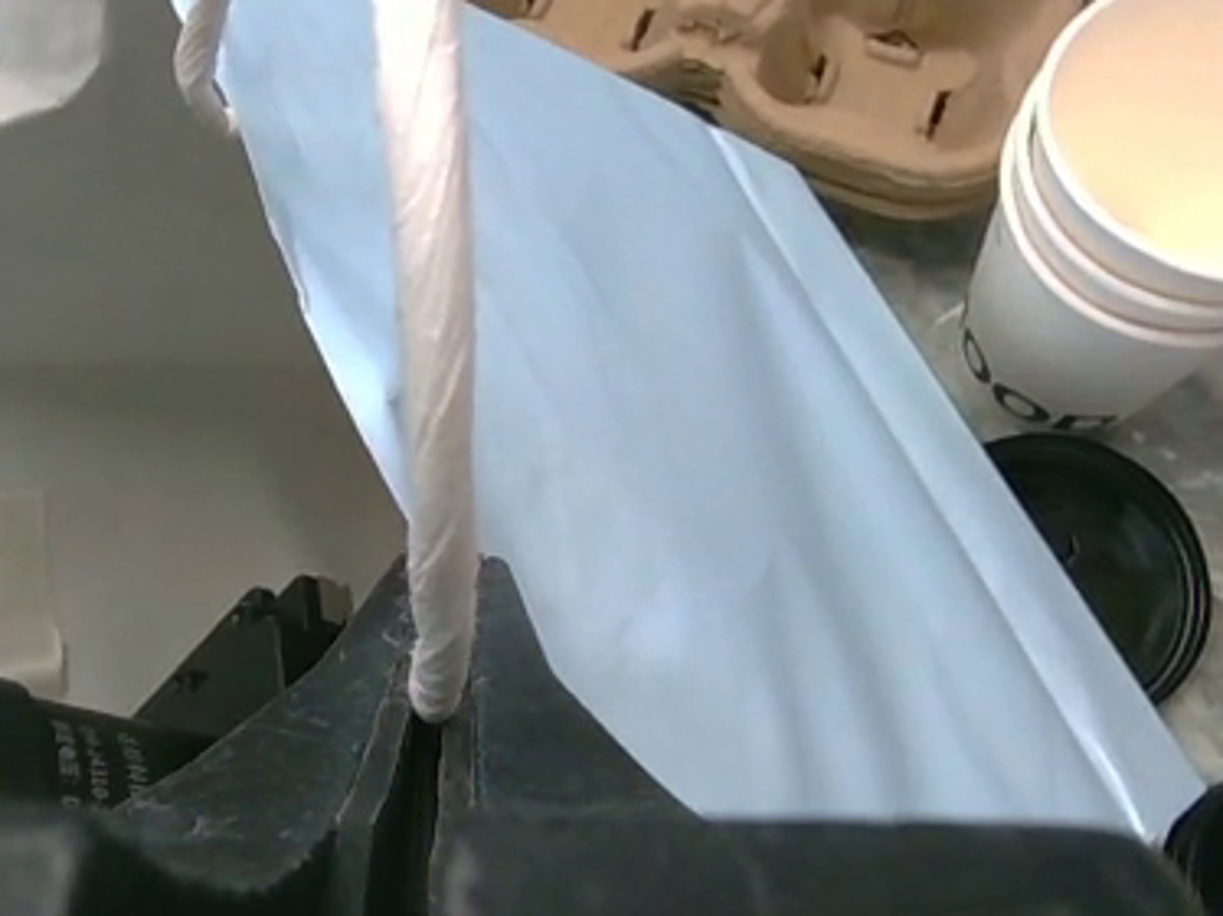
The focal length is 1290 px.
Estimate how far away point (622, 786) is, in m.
0.08
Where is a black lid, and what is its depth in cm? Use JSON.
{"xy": [1110, 521], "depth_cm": 39.9}
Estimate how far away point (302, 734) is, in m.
0.09
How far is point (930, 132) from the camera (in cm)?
44.0
